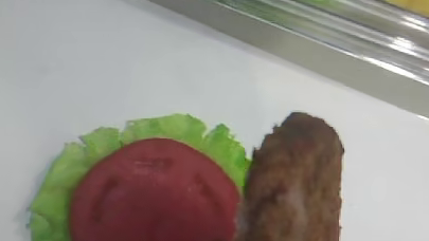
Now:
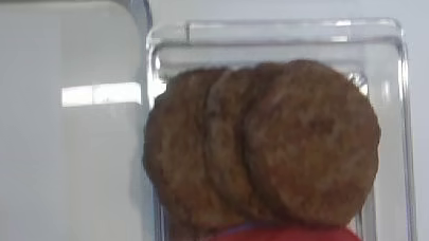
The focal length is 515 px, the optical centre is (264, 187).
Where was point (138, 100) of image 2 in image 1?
out of view
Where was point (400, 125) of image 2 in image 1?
out of view
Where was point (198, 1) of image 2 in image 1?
out of view
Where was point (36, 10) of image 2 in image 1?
[428, 126]
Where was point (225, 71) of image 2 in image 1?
out of view
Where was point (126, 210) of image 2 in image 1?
out of view
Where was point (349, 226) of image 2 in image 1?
out of view
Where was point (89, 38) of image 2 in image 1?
out of view
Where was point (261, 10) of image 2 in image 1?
out of view
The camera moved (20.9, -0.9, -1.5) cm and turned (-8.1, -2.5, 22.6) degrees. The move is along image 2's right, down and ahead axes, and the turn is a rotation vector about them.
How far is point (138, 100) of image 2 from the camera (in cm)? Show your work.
Match in image 1: out of view, so can't triangulate
Estimated depth ≈ 30.2 cm
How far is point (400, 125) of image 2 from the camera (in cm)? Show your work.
Match in image 1: out of view, so can't triangulate
Estimated depth ≈ 31.4 cm
